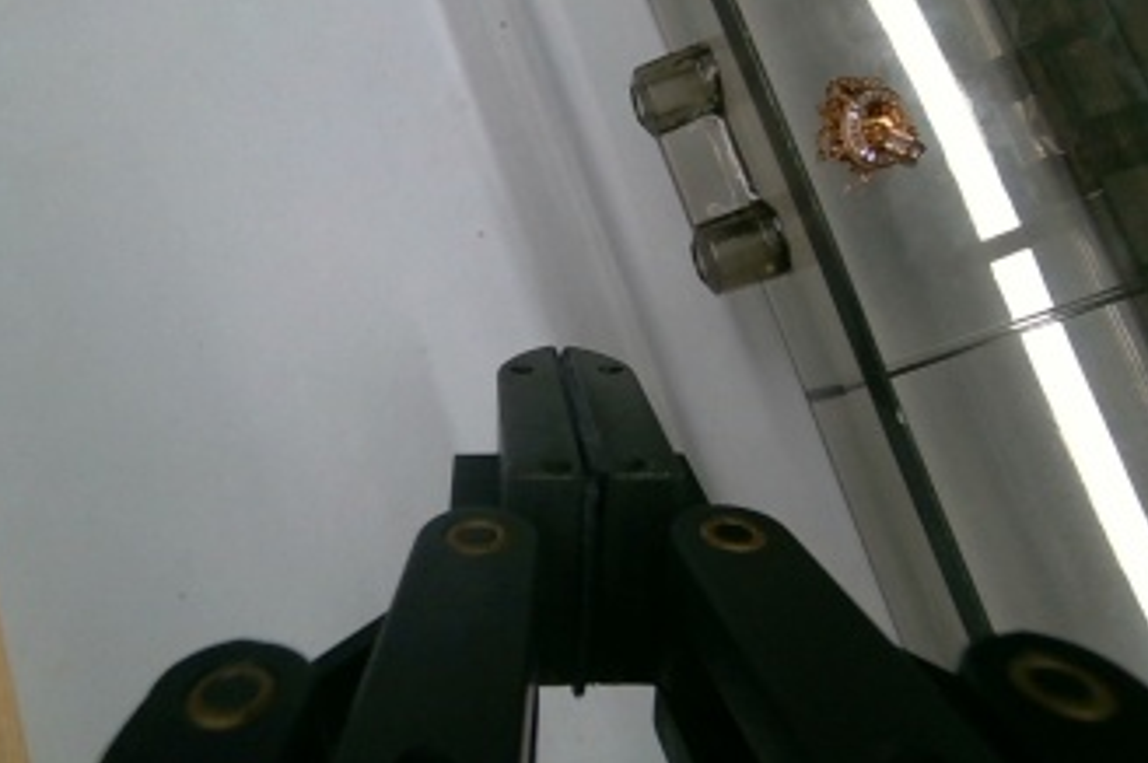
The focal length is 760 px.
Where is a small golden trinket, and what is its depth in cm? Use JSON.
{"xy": [869, 138], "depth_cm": 11.5}
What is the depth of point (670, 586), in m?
0.07
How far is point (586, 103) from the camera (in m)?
0.16
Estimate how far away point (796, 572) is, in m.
0.07
